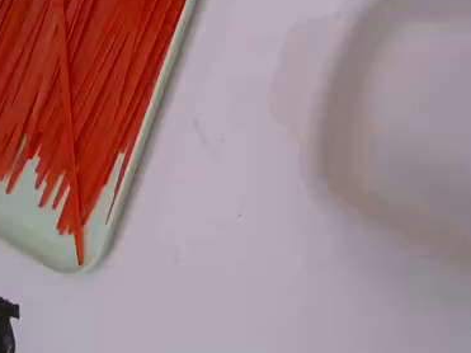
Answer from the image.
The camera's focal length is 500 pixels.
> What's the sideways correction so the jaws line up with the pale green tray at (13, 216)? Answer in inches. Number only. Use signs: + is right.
-7.0
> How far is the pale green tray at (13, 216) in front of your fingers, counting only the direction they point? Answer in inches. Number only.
9.3
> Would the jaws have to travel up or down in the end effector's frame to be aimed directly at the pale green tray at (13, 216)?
down
